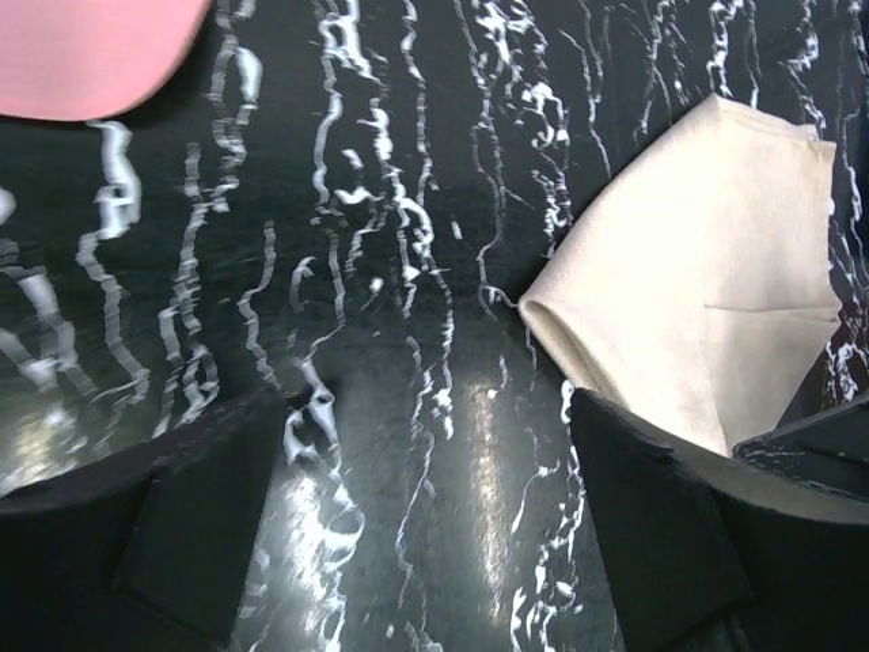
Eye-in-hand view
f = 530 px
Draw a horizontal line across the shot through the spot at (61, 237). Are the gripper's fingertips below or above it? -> Below
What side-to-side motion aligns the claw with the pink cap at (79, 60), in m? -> Left by 0.14m
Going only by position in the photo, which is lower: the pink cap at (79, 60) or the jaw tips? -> The jaw tips
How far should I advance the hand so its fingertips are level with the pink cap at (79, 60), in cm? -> 13cm
